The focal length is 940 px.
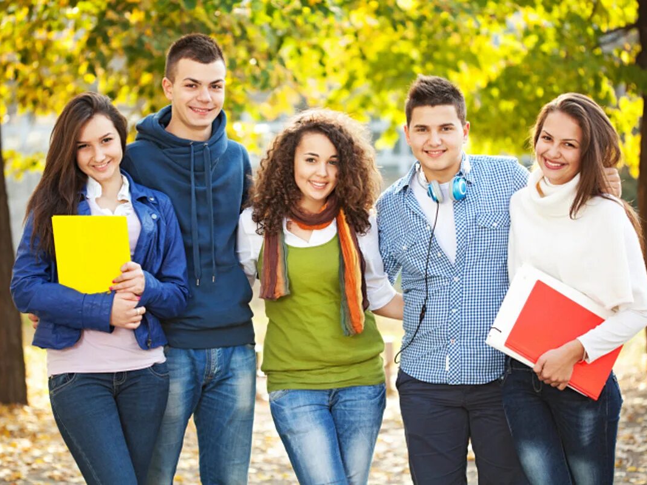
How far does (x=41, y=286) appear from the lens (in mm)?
3890

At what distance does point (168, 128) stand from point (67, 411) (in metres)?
1.46

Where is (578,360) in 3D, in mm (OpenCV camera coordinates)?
(1016, 471, 3759)

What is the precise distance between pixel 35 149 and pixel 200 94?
70.7 feet

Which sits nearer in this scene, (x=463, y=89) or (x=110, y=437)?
(x=110, y=437)

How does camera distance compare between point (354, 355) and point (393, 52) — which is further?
point (393, 52)

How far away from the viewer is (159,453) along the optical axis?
4.33 meters

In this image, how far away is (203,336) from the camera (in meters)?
4.31

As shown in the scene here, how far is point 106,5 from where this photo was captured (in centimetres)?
929

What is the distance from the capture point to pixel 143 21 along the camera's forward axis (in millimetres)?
8933

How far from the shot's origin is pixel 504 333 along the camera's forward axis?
3.84 meters

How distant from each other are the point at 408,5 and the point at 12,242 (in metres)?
5.11

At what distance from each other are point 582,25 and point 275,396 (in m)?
6.49

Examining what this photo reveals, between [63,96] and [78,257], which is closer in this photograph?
[78,257]

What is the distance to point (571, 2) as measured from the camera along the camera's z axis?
33.1ft

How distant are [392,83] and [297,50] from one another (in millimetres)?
1272

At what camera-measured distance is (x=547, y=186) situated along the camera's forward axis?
394cm

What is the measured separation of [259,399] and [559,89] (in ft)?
14.9

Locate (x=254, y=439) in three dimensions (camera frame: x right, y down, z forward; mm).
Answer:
(-622, 1773, 8484)

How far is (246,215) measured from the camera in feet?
14.7

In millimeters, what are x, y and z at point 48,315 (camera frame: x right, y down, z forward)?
(-1127, 299, 3888)
